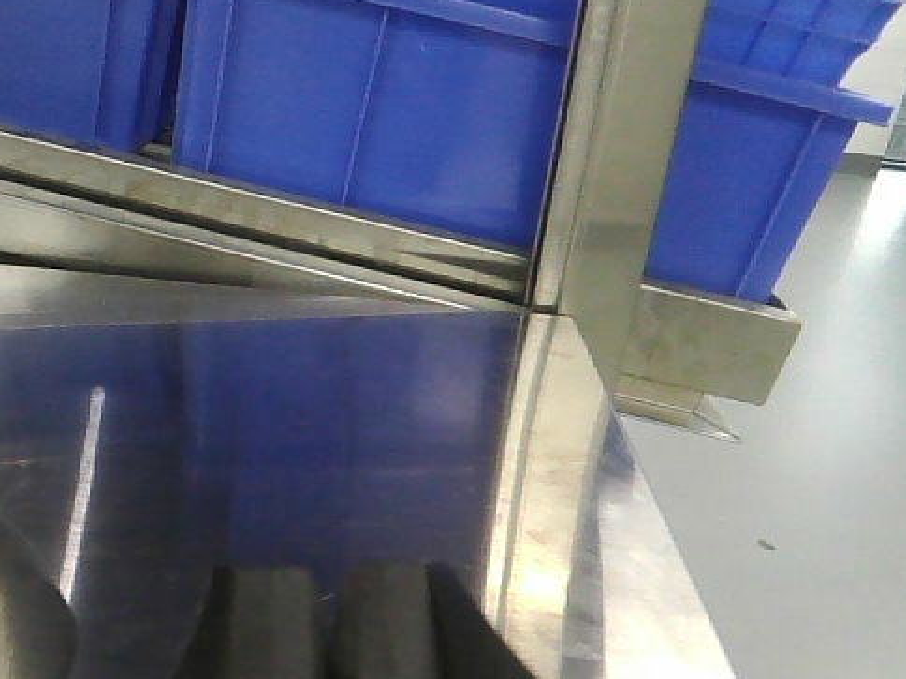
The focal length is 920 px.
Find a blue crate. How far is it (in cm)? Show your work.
Location: (764, 137)
Opposite edges: (743, 297), (794, 80)
Apparent size = √((794 − 743)² + (297 − 80)²) = 223 px
Real size ≈ 15.5 cm
Distance = focal length × real size ÷ apparent size = 920 × 15.5 ÷ 223 = 63.9 cm
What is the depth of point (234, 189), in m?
0.615
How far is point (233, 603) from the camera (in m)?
0.097
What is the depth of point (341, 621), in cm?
9.8
